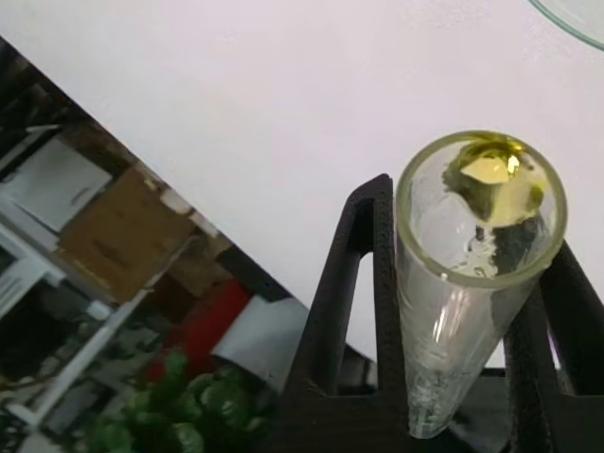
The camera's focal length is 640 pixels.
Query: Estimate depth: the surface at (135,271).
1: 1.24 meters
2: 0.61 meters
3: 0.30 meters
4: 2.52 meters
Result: 4
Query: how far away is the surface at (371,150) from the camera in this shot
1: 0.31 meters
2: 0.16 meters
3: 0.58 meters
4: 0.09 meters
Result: 1
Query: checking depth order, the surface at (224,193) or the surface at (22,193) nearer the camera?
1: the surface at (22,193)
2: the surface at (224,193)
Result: 2
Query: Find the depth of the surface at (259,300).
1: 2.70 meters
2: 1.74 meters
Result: 1
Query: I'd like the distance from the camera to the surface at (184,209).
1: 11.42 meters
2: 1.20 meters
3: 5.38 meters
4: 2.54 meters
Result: 4
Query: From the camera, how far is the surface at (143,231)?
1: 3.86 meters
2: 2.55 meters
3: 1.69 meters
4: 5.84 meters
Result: 2
